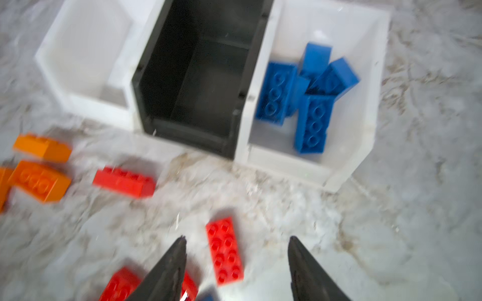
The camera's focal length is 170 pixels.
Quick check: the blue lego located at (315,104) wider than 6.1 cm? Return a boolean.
false
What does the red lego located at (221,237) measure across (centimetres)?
3.2 cm
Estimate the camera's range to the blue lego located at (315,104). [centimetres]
20.5 cm
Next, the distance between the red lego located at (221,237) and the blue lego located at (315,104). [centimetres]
18.7 cm
